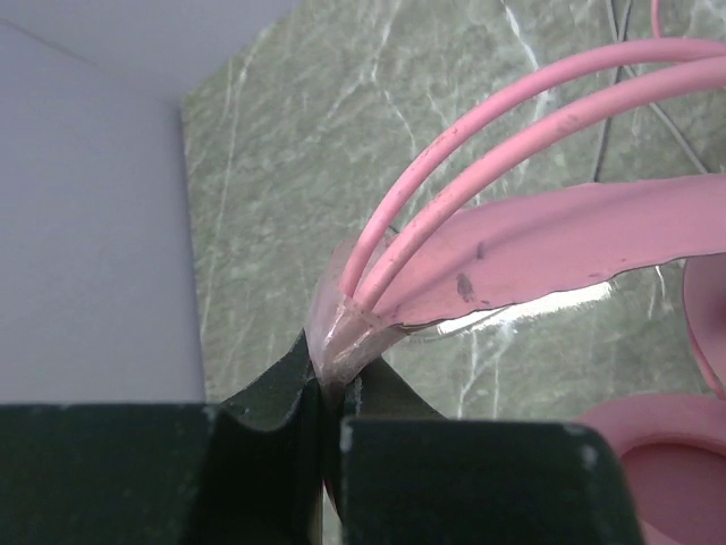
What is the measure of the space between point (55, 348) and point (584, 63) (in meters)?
0.528

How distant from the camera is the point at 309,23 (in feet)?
1.738

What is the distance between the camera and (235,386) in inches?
21.15

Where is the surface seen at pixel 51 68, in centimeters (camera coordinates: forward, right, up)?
(54.0, -38.1, 25.4)

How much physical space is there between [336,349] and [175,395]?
519mm

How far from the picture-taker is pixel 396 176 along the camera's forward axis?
0.437m

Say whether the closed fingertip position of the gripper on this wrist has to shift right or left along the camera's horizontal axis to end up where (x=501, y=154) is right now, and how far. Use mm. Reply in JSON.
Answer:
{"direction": "right", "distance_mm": 33}

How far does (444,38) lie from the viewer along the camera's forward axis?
1.387 ft

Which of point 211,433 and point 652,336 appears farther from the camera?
point 652,336

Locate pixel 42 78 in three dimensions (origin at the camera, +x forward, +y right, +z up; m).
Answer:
(0.527, -0.383, 0.236)

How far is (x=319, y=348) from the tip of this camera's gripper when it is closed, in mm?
51

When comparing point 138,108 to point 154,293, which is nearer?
point 154,293

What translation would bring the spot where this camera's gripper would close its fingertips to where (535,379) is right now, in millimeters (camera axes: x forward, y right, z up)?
(196, 142, -64)

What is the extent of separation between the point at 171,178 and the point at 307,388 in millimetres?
630

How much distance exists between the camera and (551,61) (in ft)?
1.193

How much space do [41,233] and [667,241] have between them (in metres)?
0.565

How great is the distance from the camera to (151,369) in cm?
53.1

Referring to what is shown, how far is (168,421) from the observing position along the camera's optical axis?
0.034 m

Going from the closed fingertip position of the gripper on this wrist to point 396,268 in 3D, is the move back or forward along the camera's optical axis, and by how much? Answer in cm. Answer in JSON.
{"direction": "back", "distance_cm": 5.5}

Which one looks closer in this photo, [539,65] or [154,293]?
[539,65]

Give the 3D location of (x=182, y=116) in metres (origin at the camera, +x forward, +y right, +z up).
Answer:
(0.663, -0.270, 0.239)

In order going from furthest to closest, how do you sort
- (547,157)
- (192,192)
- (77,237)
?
(192,192), (77,237), (547,157)

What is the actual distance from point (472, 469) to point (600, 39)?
0.411 m

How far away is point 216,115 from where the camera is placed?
61.5 centimetres

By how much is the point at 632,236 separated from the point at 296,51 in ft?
1.744

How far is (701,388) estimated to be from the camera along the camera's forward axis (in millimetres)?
287

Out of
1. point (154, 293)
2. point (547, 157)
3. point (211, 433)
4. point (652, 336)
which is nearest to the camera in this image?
point (211, 433)
